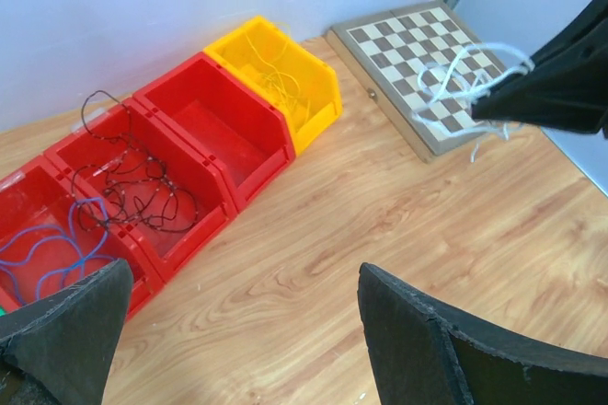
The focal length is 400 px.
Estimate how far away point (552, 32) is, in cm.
70.6
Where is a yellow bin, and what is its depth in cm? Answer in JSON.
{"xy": [269, 63], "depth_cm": 59.3}
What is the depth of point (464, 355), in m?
0.078
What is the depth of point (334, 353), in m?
0.456
